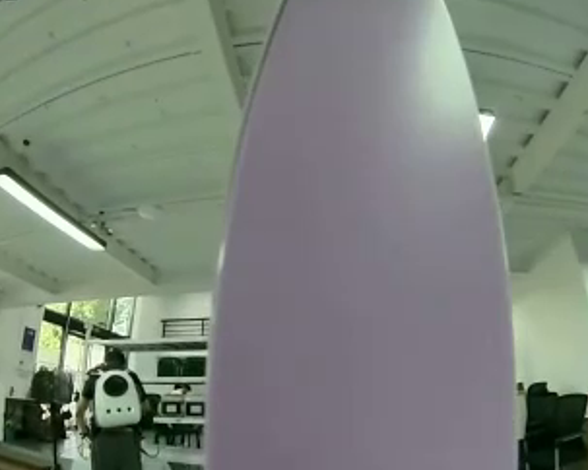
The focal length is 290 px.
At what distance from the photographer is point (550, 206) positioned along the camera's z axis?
237.6 cm

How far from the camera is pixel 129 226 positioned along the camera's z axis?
3117 millimetres

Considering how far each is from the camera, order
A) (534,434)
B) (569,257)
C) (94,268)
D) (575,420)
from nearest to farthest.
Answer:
(575,420)
(534,434)
(569,257)
(94,268)

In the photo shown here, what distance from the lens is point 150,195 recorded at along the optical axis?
270.4 centimetres

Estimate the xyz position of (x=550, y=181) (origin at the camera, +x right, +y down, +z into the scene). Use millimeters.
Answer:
(2263, -628, 2108)

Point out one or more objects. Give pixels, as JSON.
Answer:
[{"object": "folder", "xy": [358, 311]}]

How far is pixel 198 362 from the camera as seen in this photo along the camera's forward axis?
119.58 inches

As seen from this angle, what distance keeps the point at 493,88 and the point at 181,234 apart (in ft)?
10.174

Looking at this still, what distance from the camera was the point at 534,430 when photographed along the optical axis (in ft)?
6.103

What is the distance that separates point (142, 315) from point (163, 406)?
596.2cm

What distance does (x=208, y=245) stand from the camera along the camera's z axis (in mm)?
3496

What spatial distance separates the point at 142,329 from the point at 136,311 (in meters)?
0.554

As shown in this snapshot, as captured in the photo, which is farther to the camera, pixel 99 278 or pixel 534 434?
pixel 99 278

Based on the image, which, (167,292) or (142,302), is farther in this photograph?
(142,302)

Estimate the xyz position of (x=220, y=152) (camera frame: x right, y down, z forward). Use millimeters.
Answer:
(-552, -619, 2271)

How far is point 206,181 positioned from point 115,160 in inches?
29.63

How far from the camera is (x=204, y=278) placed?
3993 millimetres

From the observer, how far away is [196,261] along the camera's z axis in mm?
3876
